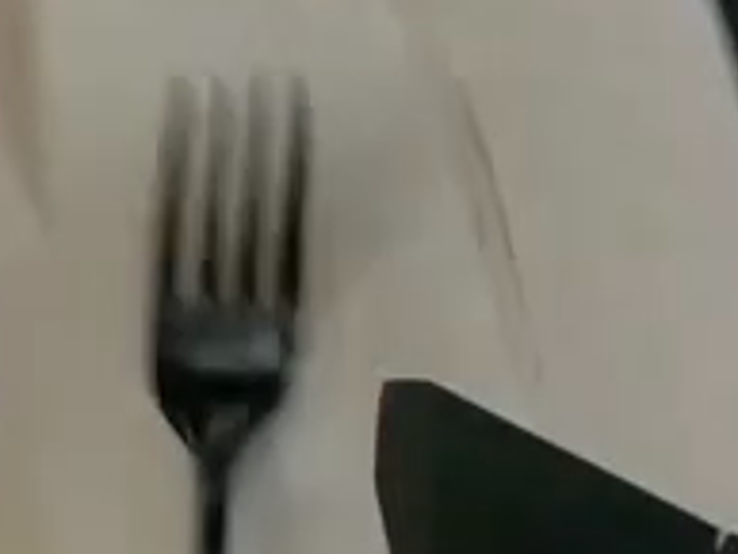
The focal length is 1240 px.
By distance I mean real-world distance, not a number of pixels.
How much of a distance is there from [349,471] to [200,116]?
70 millimetres

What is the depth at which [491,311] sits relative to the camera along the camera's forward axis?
0.776 feet

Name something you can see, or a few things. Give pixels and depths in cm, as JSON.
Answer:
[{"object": "teal-handled fork", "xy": [223, 353], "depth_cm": 22.6}]

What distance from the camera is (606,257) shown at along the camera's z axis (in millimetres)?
240

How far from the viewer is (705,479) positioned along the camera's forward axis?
0.245 meters

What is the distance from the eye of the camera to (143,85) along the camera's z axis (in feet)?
0.733

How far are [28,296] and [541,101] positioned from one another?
0.100 m

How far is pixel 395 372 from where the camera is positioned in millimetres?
234

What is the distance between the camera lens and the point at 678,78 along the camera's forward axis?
240 mm

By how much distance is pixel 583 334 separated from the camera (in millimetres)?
240

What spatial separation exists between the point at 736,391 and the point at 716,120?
0.161 feet

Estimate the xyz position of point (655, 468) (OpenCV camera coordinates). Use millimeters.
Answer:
(50, 34, 243)

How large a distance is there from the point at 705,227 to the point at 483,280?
41mm

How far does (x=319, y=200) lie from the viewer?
230 millimetres

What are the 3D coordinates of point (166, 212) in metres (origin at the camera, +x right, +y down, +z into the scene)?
(-0.037, -0.012, 0.225)
